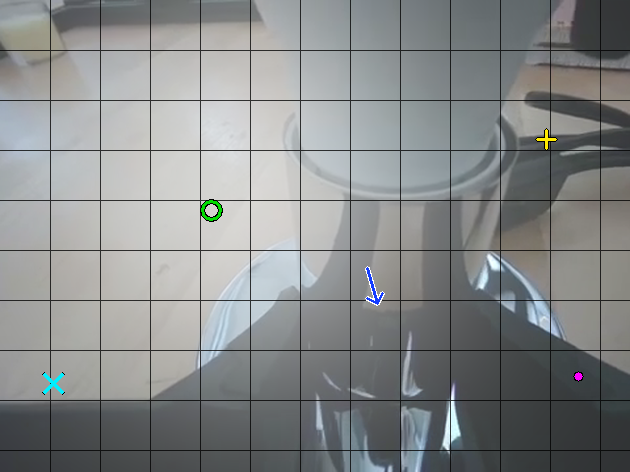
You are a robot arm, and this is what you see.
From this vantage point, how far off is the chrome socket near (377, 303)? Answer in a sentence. By my estimate, the chrome socket near (377, 303) is 0.081m from the camera.
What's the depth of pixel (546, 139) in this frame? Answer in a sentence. From the viewpoint of this photo, pixel (546, 139) is 0.179m away.
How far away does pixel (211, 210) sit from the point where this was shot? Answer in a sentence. The distance between the camera and pixel (211, 210) comes out to 0.203m.
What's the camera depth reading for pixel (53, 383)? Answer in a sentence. Seen from the camera, pixel (53, 383) lies at a depth of 0.140m.
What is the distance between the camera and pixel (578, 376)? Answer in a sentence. By my estimate, pixel (578, 376) is 0.062m from the camera.
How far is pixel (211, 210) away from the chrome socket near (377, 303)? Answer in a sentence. The distance separating pixel (211, 210) and the chrome socket near (377, 303) is roughly 0.139m.
